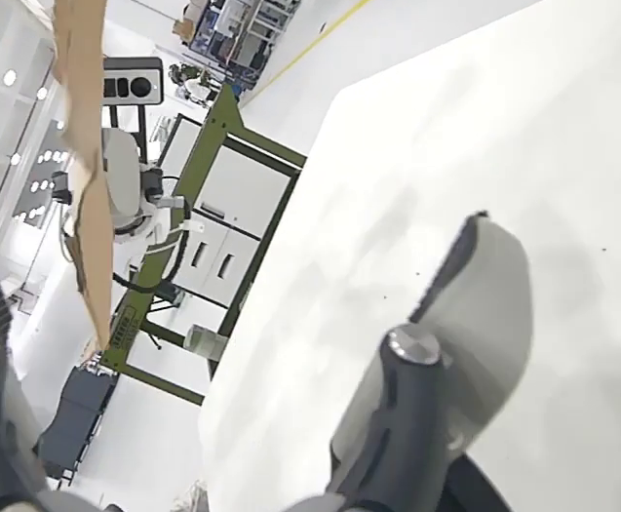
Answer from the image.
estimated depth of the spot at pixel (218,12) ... 487.6 cm
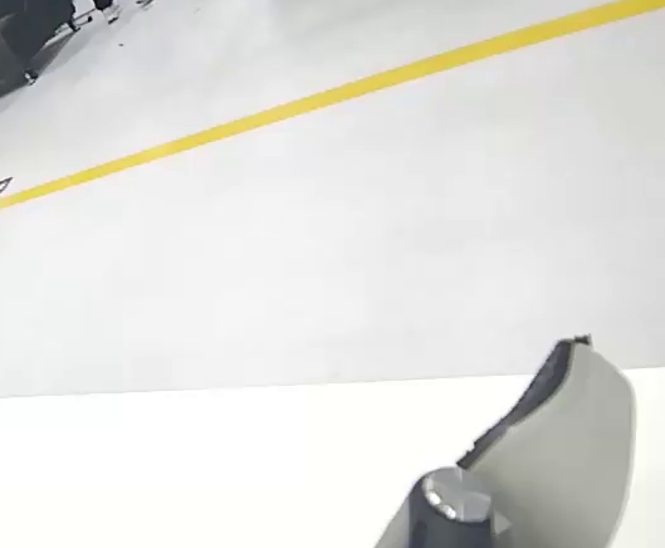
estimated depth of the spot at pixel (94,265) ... 171.1 cm
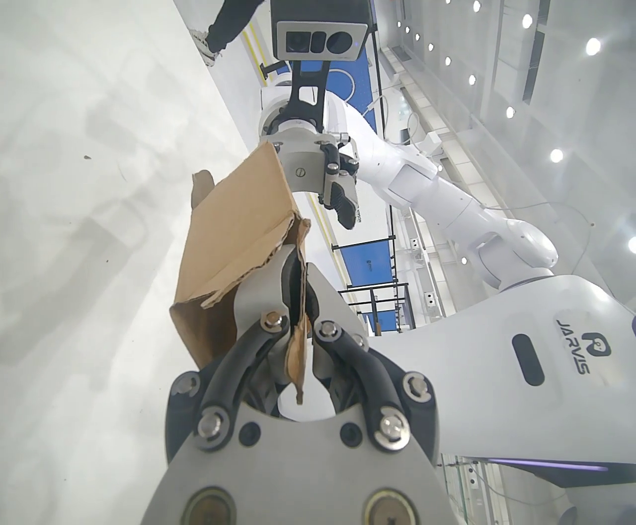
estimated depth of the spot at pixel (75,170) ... 21.3 cm
